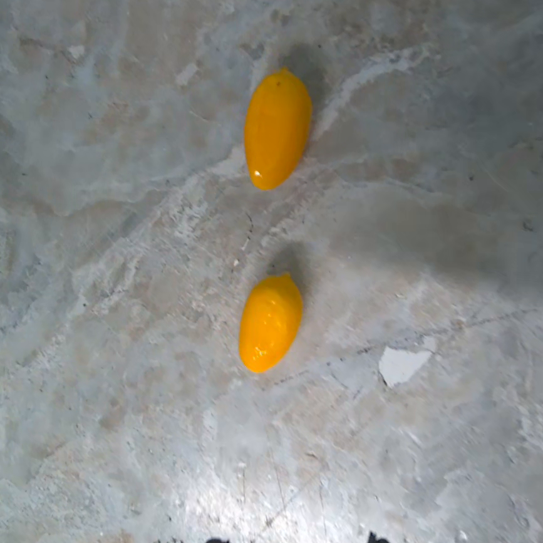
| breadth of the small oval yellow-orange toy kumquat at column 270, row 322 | 2 centimeters |
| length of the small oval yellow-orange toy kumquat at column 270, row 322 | 4 centimeters |
